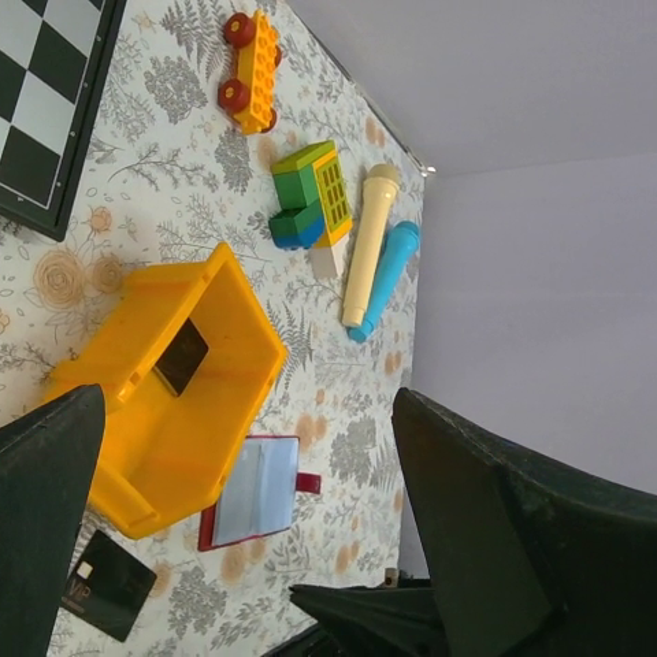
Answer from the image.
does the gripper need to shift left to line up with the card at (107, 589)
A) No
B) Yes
B

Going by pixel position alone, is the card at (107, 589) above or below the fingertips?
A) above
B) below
B

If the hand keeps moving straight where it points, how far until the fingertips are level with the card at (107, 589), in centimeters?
2.5 centimeters

